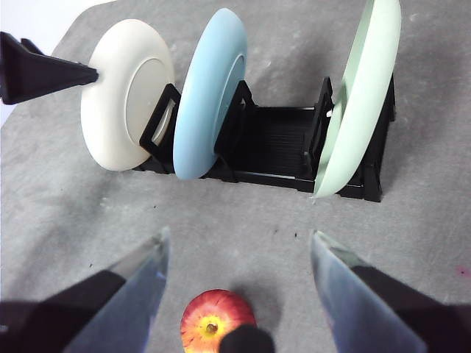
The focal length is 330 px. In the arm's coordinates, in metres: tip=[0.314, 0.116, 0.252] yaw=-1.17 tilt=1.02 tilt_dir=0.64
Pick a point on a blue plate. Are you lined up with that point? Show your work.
Blue plate: at (216, 70)
Going straight down, the gripper lands at: (328, 337)
Gap right in the image ≈ -0.048 m
Gap up in the image ≈ 0.200 m
Image right, in the arm's axes = (cos(yaw), sin(yaw)) = (cos(-1.17), sin(-1.17)) = (0.390, -0.921)
Image up, in the arm's axes = (-sin(yaw), cos(yaw)) = (0.921, 0.390)
Move = gap right × image right + gap up × image up = -0.048 × (0.390, -0.921) + 0.200 × (0.921, 0.390) = (0.165, 0.122) m
Target = tip + move = (0.314, 0.116) + (0.165, 0.122) = (0.479, 0.238) m
Distance to move = √(0.165² + 0.122²) = 0.205 m
Lined up (within 0.02 m)? 0.205 ≥ 0.02, so no
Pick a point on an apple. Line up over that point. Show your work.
Apple: at (216, 312)
Going straight down, the gripper lands at: (328, 337)
Gap right in the image ≈ -0.093 m
Gap up in the image ≈ 0.018 m
Image right, in the arm's axes = (cos(yaw), sin(yaw)) = (cos(-1.17), sin(-1.17)) = (0.390, -0.921)
Image up, in the arm's axes = (-sin(yaw), cos(yaw)) = (0.921, 0.390)
Move = gap right × image right + gap up × image up = -0.093 × (0.390, -0.921) + 0.018 × (0.921, 0.390) = (-0.020, 0.093) m
Target = tip + move = (0.314, 0.116) + (-0.020, 0.093) = (0.294, 0.209) m
Distance to move = √((-0.020)² + 0.093²) = 0.095 m
Lined up before the move (within 0.02 m)? 0.095 ≥ 0.02, so no
